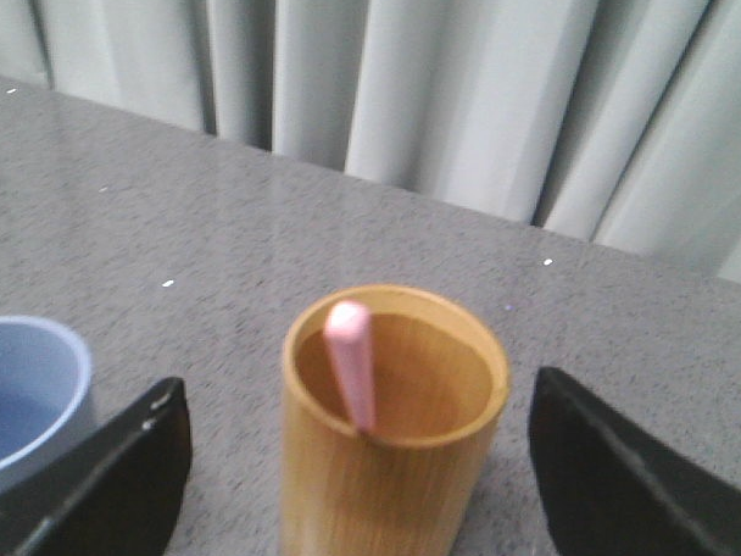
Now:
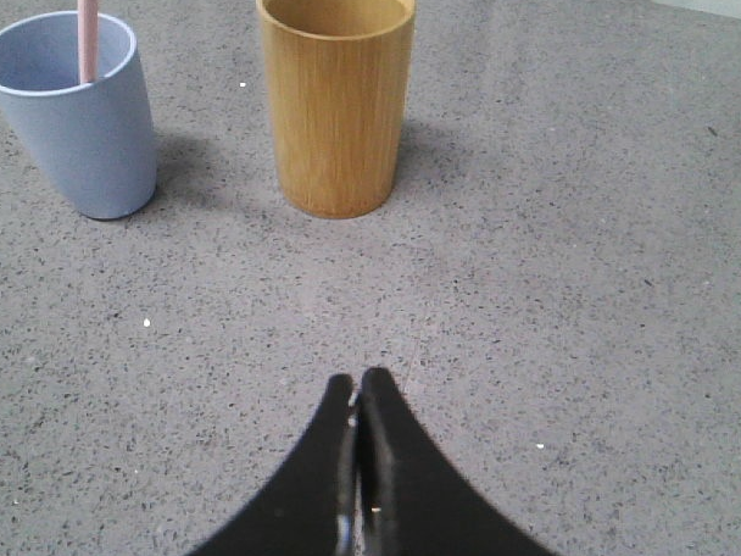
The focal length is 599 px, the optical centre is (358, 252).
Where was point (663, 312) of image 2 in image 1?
out of view
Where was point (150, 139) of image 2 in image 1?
hidden
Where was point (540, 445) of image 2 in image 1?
out of view
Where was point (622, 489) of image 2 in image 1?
out of view
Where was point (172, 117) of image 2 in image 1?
hidden
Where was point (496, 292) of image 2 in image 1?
out of view
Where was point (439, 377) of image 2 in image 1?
out of view
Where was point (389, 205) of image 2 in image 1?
out of view
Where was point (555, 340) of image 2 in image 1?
out of view
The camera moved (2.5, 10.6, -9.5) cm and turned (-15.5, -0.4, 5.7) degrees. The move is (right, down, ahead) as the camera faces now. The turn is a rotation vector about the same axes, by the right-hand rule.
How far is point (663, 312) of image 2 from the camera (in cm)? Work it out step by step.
Match in image 1: out of view, so can't triangulate
Estimated depth ≈ 35.4 cm
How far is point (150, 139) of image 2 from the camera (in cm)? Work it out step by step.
Match in image 1: hidden, so can't triangulate
Estimated depth ≈ 36.3 cm
